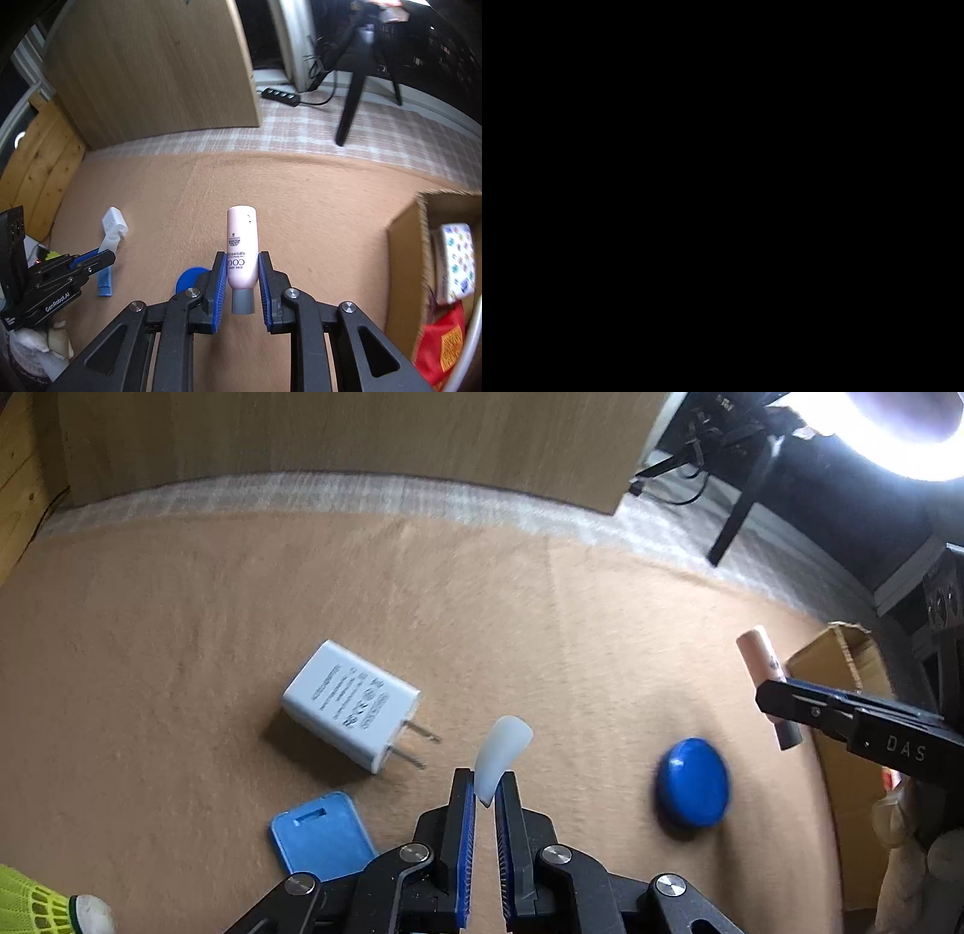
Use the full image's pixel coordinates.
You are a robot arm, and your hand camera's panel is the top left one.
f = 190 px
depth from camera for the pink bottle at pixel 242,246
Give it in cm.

About 11.3 cm from the camera.

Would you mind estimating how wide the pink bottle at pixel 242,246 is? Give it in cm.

Approximately 1.9 cm.

